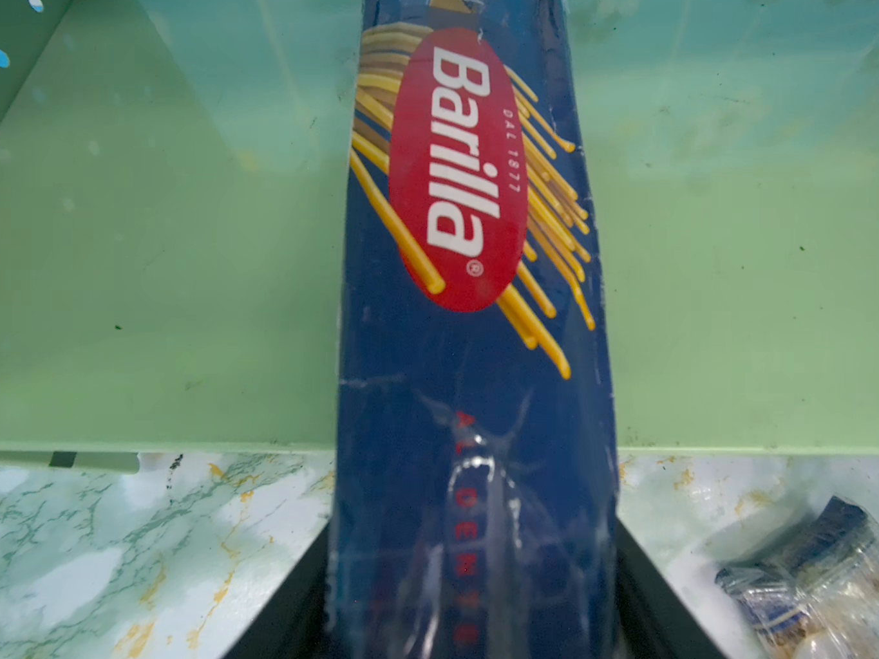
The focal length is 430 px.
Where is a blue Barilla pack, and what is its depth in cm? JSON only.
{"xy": [471, 561], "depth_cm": 6.7}
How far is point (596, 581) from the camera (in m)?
0.07
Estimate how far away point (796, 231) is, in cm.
14.9
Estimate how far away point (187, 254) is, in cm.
14.0
